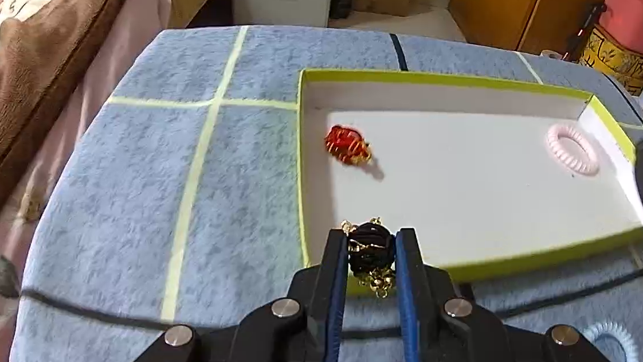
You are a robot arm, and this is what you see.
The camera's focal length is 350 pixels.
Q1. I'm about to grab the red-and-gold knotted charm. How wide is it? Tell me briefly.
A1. That'd be about 2.3 centimetres.

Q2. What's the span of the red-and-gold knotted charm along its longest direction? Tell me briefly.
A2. It measures roughly 3.3 centimetres.

